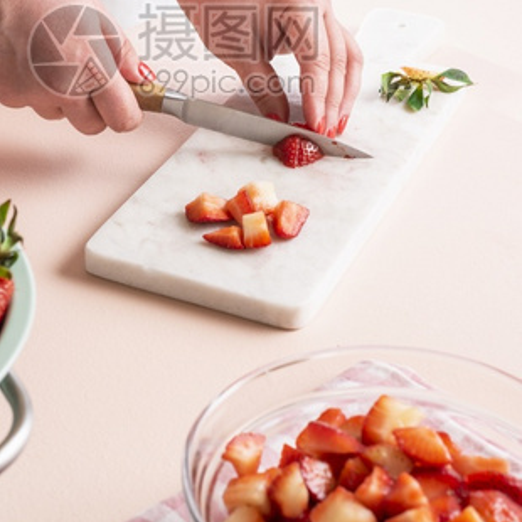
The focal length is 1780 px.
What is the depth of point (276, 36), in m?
1.258
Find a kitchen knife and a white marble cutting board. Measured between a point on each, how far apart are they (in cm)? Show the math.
Kitchen knife: pixel (233, 120), depth ~ 119.0 cm
White marble cutting board: pixel (319, 186), depth ~ 113.8 cm
Offset in the image plane ~ 6.6 cm
Depth offset = 119.0 - 113.8 = 5.2 cm
Total distance = sqrt(offset in the image plane**2 + depth offset**2) = sqrt(6.6**2 + 5.2**2) = 8.4 cm
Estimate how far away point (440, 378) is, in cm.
92.4
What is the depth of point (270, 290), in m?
1.022
